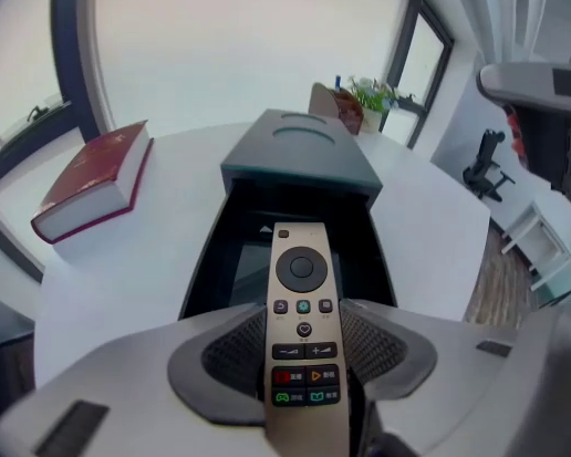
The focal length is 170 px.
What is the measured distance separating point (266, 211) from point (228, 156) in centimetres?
6.3

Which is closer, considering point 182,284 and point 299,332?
point 299,332

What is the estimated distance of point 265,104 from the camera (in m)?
0.690

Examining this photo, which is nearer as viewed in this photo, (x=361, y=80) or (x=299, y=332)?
(x=299, y=332)

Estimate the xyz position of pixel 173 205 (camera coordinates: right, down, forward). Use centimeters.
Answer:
(-14.5, -2.9, 19.5)

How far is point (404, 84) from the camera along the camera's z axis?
906 millimetres

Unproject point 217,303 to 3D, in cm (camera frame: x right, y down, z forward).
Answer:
(-5.4, 5.9, 12.3)

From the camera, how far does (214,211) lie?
0.195 m

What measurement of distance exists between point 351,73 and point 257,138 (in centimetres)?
107.3

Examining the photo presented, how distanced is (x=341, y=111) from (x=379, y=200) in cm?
30.9

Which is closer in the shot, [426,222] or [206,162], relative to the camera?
[426,222]

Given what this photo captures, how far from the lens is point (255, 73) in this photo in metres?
0.563

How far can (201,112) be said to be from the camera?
0.589 metres

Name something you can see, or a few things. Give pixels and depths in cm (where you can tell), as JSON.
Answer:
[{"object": "gold-grey remote control", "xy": [303, 318], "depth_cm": 9.4}, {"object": "dark teal box", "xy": [299, 155], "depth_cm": 15.6}, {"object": "black drawer", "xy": [234, 262]}]

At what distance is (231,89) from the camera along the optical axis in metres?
0.574

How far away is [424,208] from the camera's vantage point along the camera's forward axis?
0.237 m

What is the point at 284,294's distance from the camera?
0.335 ft

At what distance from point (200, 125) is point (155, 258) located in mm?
720
